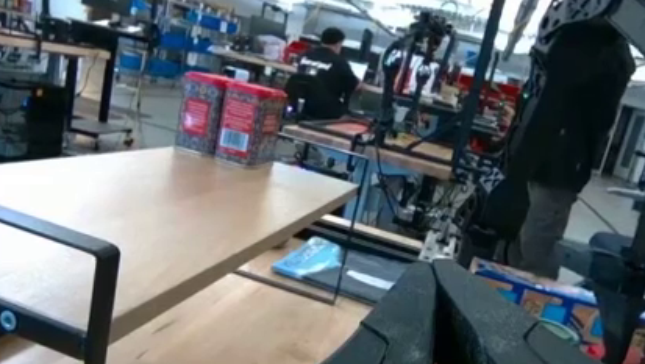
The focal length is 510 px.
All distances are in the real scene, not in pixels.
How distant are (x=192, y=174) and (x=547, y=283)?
47.7cm

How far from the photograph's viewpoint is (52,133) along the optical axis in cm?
364.6

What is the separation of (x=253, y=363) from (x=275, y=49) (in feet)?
13.740

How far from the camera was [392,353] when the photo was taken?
0.209ft

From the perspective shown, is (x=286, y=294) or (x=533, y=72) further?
(x=533, y=72)

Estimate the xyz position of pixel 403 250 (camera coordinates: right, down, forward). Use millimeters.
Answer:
(138, 115, 839)

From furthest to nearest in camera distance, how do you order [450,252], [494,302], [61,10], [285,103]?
1. [61,10]
2. [450,252]
3. [285,103]
4. [494,302]

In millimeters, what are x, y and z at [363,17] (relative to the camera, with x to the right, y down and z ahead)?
(366, -1433, 4443)

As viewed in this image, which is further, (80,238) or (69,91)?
(69,91)

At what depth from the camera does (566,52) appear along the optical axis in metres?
0.609

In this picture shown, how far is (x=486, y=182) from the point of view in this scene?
2.363 ft

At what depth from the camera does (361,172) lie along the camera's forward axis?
93.95 inches

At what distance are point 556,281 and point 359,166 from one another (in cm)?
179.6

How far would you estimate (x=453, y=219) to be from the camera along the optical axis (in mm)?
800

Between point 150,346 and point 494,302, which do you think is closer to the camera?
point 494,302

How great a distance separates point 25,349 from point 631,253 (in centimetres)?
50.1

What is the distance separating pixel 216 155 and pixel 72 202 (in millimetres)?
223

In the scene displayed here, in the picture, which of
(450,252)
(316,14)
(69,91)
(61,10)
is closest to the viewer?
(450,252)

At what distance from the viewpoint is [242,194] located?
43.9cm

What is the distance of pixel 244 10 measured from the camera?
465.5 centimetres

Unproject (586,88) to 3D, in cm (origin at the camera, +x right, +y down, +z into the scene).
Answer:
(34.1, -12.2, 62.1)

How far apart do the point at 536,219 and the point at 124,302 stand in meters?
0.614

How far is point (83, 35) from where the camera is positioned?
375.6 centimetres
